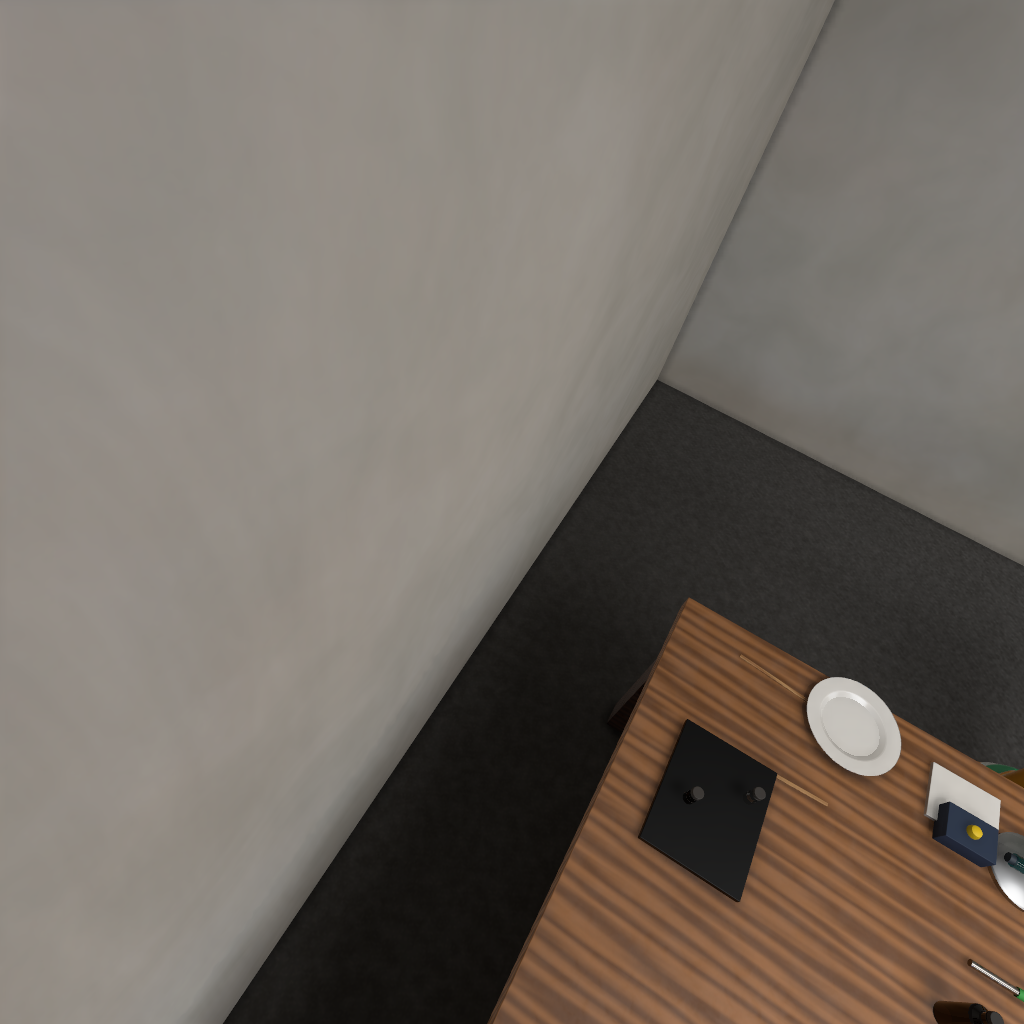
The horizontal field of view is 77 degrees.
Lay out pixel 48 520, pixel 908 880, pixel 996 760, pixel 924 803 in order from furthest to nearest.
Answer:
pixel 996 760, pixel 924 803, pixel 908 880, pixel 48 520

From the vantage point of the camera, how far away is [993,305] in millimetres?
2524

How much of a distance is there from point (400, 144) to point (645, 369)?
241.6 cm

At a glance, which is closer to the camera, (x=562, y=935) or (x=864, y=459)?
(x=562, y=935)

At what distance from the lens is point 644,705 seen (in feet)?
5.447

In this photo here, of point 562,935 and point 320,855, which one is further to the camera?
point 320,855

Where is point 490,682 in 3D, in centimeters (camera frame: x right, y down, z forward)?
(-8.1, 64.3, 241.7)

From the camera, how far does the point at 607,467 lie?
3.132 meters

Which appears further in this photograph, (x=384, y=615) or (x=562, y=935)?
(x=562, y=935)

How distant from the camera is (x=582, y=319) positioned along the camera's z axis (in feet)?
4.229

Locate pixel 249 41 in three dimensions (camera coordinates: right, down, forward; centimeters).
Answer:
(-13.6, -24.3, 33.2)

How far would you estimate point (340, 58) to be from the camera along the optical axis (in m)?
0.391

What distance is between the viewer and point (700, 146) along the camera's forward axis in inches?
56.96

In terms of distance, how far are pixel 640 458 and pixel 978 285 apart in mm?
1504

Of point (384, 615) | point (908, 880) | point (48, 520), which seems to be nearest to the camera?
point (48, 520)

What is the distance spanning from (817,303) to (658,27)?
235.1cm

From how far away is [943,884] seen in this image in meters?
1.526

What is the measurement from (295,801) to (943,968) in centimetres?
145.9

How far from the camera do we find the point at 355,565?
85.9cm

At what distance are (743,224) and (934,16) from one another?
87.6 centimetres

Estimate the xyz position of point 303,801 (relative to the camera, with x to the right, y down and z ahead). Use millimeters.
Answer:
(-414, 575, 1274)

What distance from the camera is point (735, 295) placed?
9.908 ft

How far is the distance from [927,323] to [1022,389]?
0.478 m
